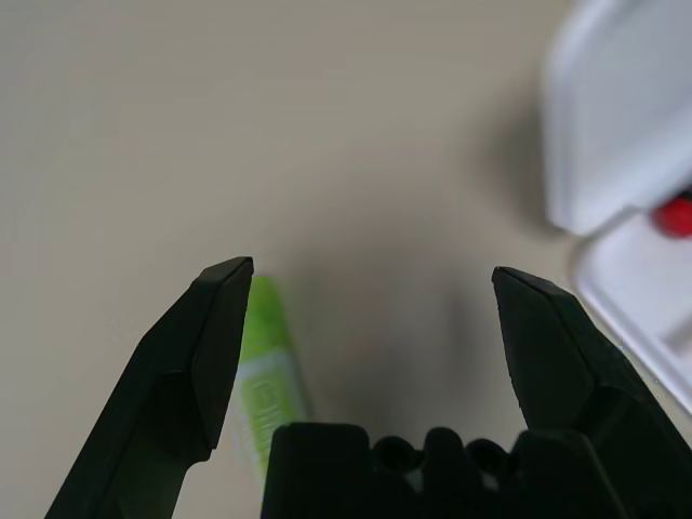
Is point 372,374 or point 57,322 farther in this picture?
point 57,322

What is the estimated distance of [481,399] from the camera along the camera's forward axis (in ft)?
0.53

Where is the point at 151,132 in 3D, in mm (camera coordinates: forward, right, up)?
(228, -107, 69)

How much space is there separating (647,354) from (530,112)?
109mm

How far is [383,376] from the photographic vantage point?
0.562 feet

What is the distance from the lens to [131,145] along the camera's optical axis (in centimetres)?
22.9

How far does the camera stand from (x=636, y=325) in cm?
15.6

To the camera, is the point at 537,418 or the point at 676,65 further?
the point at 676,65

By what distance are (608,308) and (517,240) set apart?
4.2 centimetres

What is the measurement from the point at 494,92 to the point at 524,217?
0.06 meters

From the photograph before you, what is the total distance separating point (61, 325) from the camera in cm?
20.7

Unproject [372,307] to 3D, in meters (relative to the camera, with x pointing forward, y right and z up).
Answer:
(0.179, 0.010, -0.020)

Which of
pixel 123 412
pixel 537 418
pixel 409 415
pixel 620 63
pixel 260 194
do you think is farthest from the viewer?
pixel 260 194

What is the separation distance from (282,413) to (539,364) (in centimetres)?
10.5

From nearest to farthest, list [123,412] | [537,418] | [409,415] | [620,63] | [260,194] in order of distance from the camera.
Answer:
[123,412] → [537,418] → [620,63] → [409,415] → [260,194]

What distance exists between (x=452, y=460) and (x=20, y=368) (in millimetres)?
229

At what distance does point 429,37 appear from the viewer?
0.21 m

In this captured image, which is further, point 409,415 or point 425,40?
point 425,40

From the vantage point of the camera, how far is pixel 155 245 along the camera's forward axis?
0.686ft

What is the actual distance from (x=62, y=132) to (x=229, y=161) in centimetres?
11.2

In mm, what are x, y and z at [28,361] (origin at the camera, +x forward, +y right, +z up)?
(205, -158, -51)

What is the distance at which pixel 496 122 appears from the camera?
188 mm

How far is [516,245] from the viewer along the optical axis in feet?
0.57
